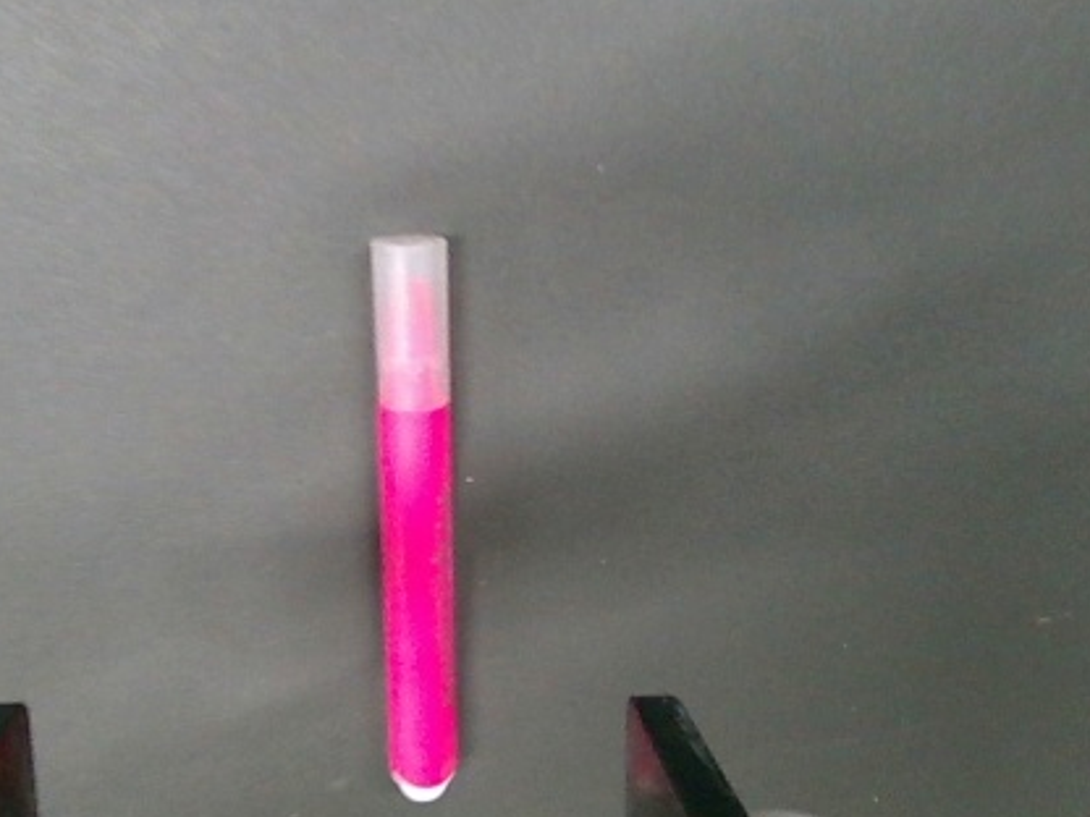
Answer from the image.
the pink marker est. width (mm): 17
